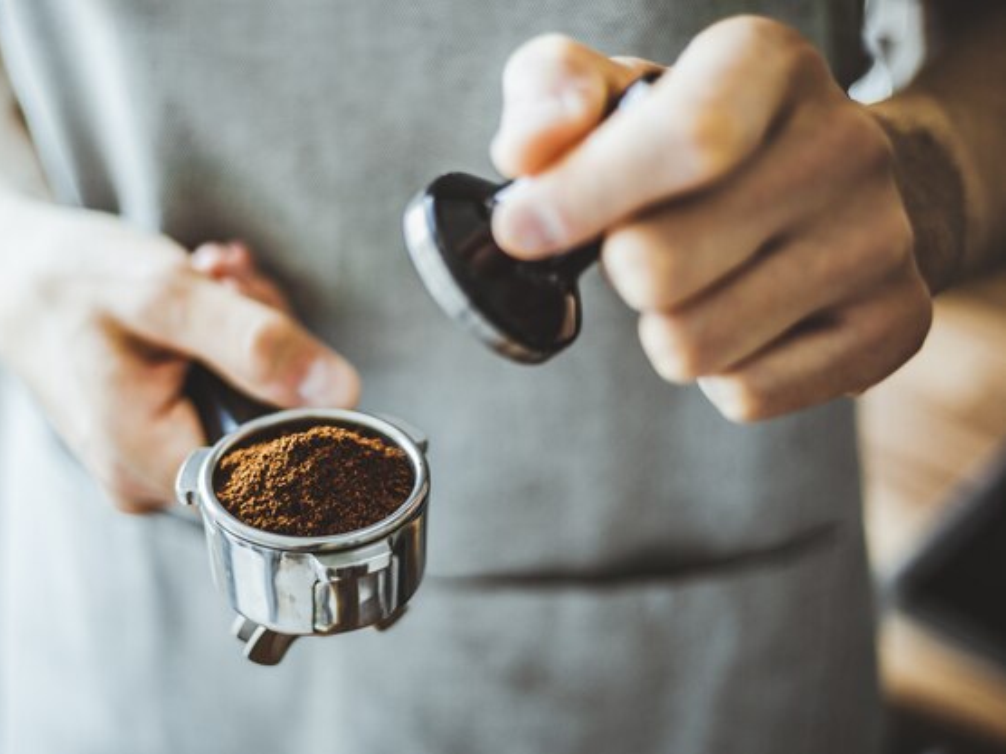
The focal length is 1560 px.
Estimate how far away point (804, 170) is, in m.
0.443
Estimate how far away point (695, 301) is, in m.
0.454
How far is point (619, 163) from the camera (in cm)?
41.7
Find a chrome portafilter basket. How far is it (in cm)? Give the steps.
Position in the image: (310, 565)
Endpoints: (208, 550), (424, 539)
Size in pixels = √((424 − 208)² + (550 − 539)²) = 216 px
Real size ≈ 5.9 cm
Distance from the camera = focal length × real size ÷ size in pixels = 1560 × 5.9 ÷ 216 = 42.6 cm
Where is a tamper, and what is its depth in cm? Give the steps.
Position in the image: (494, 275)
Endpoints: (433, 181), (556, 351)
Size in pixels = √((556 − 433)² + (351 − 181)²) = 210 px
Real size ≈ 6.1 cm
Distance from the camera = focal length × real size ÷ size in pixels = 1560 × 6.1 ÷ 210 = 45.3 cm
